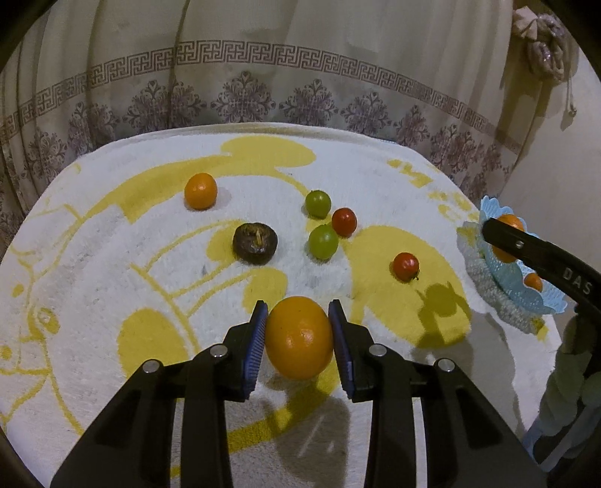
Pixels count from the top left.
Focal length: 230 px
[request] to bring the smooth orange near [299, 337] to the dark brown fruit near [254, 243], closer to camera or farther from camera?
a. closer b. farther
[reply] b
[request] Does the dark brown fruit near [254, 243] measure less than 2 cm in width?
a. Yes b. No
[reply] b
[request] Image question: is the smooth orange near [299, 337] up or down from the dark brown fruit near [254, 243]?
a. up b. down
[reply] b
